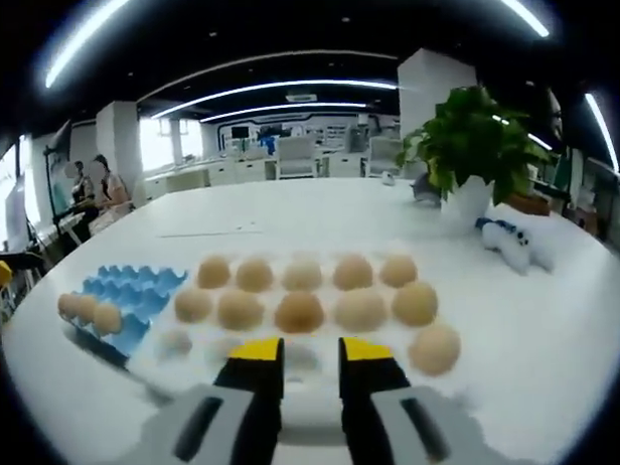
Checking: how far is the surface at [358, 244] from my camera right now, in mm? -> 358 mm
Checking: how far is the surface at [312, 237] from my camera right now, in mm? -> 393 mm
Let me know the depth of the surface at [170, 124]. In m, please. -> 4.675 m
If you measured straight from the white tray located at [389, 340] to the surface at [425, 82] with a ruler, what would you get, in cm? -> 334.0 cm
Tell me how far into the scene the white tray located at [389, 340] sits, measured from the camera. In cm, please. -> 14.0 cm
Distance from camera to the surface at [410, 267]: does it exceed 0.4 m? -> no
